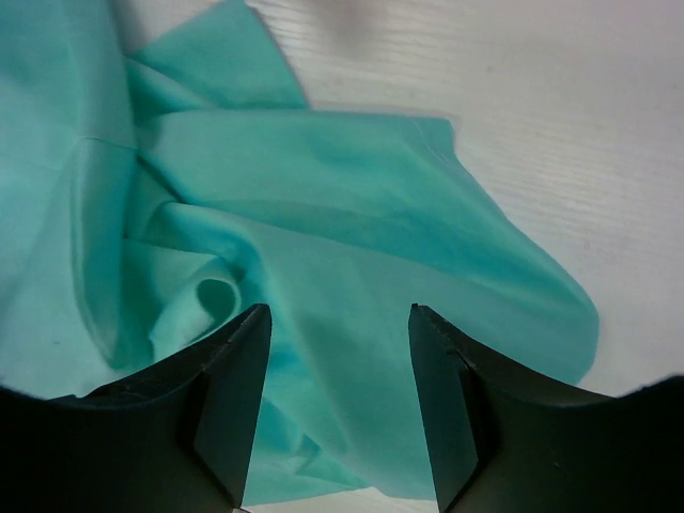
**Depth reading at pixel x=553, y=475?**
5.4 cm

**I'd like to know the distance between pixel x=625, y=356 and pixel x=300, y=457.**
17.0 cm

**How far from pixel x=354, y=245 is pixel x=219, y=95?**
10.2 cm

